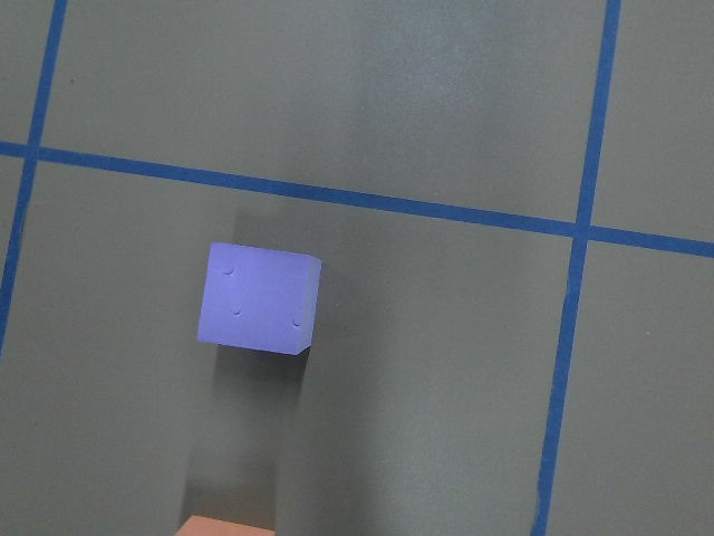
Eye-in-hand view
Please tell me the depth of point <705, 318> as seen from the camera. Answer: About 34.9 centimeters.
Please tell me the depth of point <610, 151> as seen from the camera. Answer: About 35.7 centimeters.
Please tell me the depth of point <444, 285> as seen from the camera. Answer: About 36.0 centimeters.
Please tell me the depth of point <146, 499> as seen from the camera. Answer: About 36.5 centimeters.
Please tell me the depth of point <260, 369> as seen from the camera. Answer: About 36.5 centimeters.
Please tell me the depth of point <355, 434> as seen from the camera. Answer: About 35.9 centimeters.
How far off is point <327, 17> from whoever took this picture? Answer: About 37.3 centimeters.
